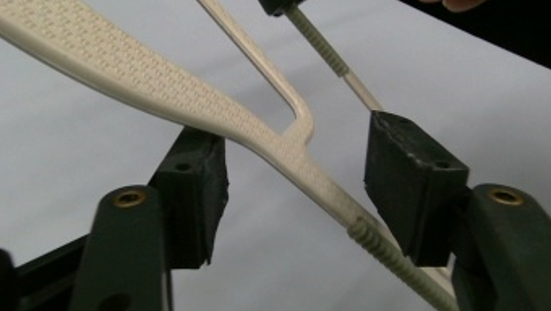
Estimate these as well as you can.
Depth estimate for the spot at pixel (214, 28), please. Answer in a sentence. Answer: The spot at pixel (214, 28) appears at a camera distance of 34.5 cm.
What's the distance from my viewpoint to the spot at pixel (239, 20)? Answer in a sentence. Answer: Looking through the camera, the spot at pixel (239, 20) is about 36.4 cm away.
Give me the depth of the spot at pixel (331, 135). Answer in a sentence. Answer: The camera is separated from the spot at pixel (331, 135) by 26.6 cm.
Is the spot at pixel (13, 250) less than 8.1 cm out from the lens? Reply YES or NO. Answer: NO
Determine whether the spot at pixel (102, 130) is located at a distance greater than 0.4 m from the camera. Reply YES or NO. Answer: NO
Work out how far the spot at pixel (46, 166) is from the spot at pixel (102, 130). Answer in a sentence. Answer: The real-world distance between the spot at pixel (46, 166) and the spot at pixel (102, 130) is approximately 4.0 cm.
